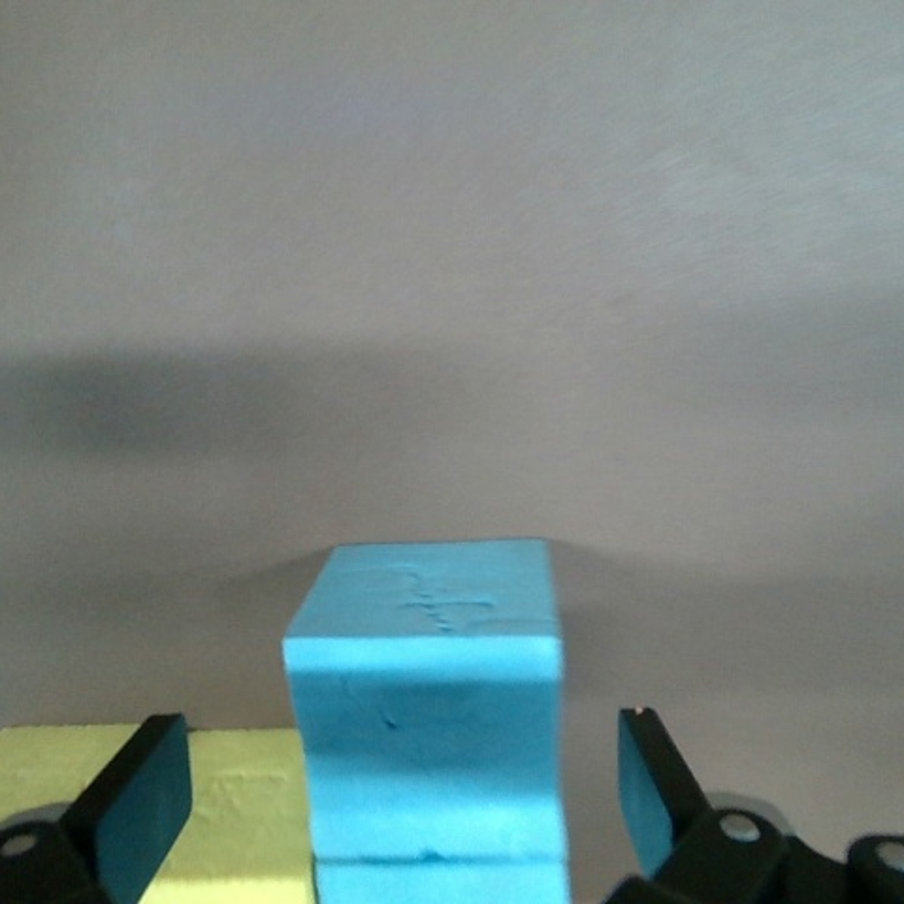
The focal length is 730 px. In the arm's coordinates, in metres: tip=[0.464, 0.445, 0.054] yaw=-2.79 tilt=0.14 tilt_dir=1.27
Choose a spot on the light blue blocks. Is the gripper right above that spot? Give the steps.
Light blue blocks: at (426, 726)
Spot straight below the gripper: (407, 716)
Error right in the image ≈ 0.004 m
Error up in the image ≈ -0.003 m
Image right, in the arm's axes = (cos(yaw), sin(yaw)) = (cos(-2.79), sin(-2.79)) = (-0.939, -0.344)
Image up, in the arm's axes = (-sin(yaw), cos(yaw)) = (0.344, -0.939)
Move = error right × image right + error up × image up = 0.004 × (-0.939, -0.344) + (-0.003) × (0.344, -0.939) = (-0.005, 0.001) m
Goal = tip + move = (0.464, 0.445) + (-0.005, 0.001) = (0.459, 0.446) m
Distance to move = √((-0.005)² + 0.001²) = 0.005 m
Lined up (within 0.02 m)? 0.005 < 0.02, so yes
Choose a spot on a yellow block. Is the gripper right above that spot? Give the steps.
Yellow block: at (223, 820)
Spot straight below the gripper: (407, 716)
Error right in the image ≈ -0.054 m
Error up in the image ≈ -0.046 m
Image right, in the arm's axes = (cos(yaw), sin(yaw)) = (cos(-2.79), sin(-2.79)) = (-0.939, -0.344)
Image up, in the arm's axes = (-sin(yaw), cos(yaw)) = (0.344, -0.939)
Move = error right × image right + error up × image up = -0.054 × (-0.939, -0.344) + (-0.046) × (0.344, -0.939) = (0.035, 0.062) m
Goal = tip + move = (0.464, 0.445) + (0.035, 0.062) = (0.499, 0.507) m
Distance to move = √(0.035² + 0.062²) = 0.071 m
Lined up (within 0.02 m)? 0.071 ≥ 0.02, so no
